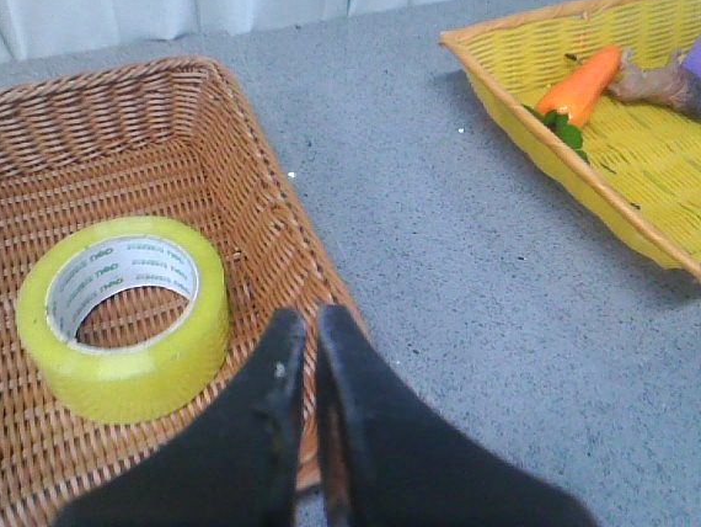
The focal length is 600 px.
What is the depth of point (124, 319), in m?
0.379
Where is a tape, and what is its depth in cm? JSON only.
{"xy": [139, 382], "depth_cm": 30.6}
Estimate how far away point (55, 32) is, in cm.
57.9
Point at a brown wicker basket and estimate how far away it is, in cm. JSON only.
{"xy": [21, 164], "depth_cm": 46.4}
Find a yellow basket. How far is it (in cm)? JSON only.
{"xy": [640, 182], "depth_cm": 49.1}
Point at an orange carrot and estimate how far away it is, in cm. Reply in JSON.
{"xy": [573, 96], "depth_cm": 50.0}
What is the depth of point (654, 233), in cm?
37.4
